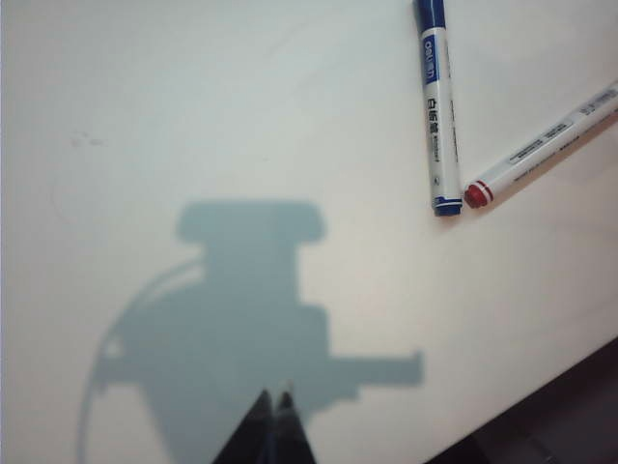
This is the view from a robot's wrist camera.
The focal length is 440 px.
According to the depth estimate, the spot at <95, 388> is 273 mm from the camera.
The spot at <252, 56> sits 283 mm from the camera.
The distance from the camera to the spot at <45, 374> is 275 mm.
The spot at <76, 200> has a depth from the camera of 281 mm.
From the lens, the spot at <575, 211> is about 268 mm away.
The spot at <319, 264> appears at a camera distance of 272 mm.
